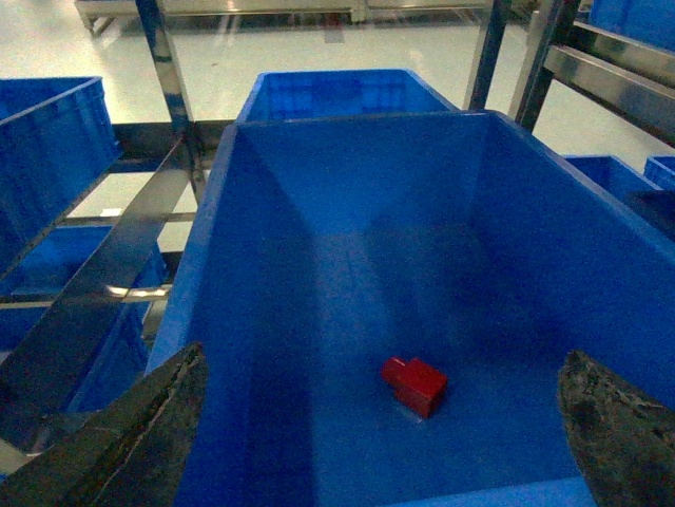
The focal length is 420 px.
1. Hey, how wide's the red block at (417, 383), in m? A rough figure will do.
The red block at (417, 383) has a width of 0.06 metres.
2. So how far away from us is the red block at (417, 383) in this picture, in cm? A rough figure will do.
Seen from the camera, the red block at (417, 383) lies at a depth of 37 centimetres.
